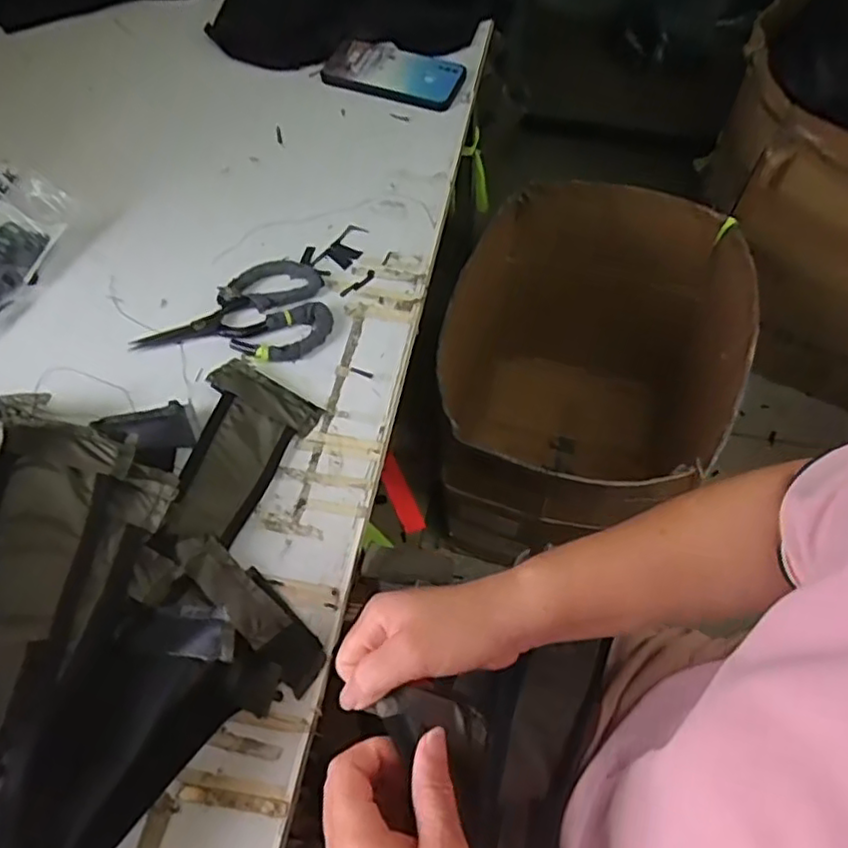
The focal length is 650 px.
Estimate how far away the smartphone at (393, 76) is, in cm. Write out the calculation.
Opposite edges: (330, 57), (460, 88)
Real size across the view: about 15.9 cm
Size in pixels = sqrt((460 - 330)^2 + (88 - 57)^2) = 134 px
Distance = focal length * real size / size in pixels = 650 * 15.9 / 134 = 77.1 cm
